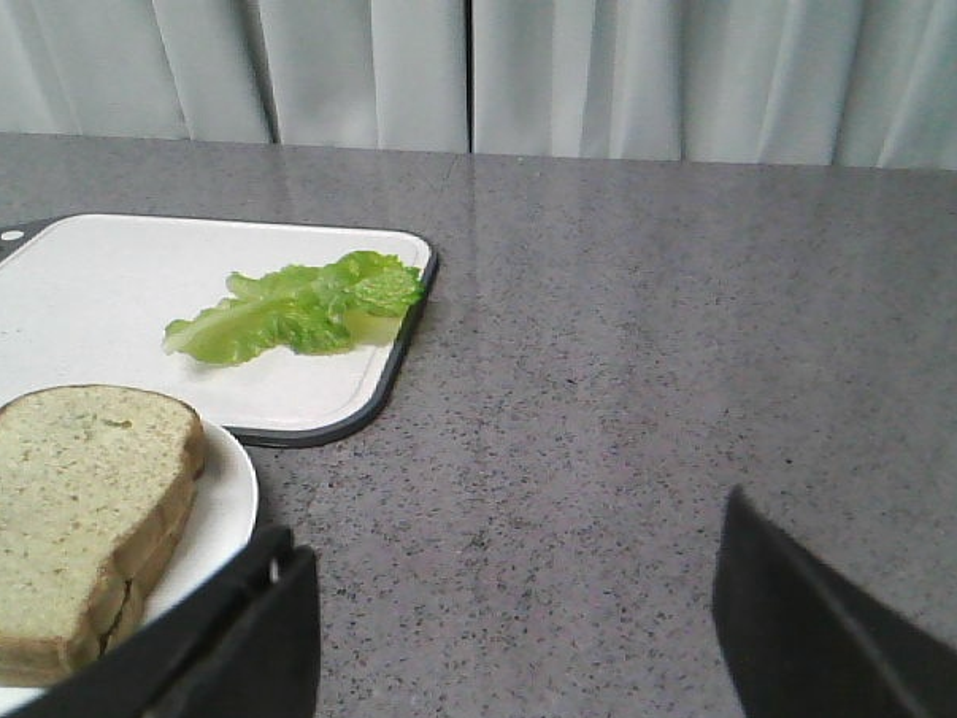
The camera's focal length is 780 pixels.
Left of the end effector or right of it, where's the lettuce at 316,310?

I'd say left.

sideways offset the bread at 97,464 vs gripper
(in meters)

0.180 m left, more or less.

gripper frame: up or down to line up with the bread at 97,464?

The gripper should go down.

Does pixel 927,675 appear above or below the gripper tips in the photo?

In the photo, pixel 927,675 is below the gripper tips.

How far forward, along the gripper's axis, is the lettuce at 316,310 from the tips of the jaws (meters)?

0.361 m from the fingertips.

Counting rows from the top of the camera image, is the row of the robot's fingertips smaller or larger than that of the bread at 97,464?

The row number is larger for the robot's fingertips.

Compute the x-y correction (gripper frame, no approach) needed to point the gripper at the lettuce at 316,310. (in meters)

Go 0.116 m left and 0.067 m down.

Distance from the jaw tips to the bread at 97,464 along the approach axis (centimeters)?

20.9 cm along the approach axis.

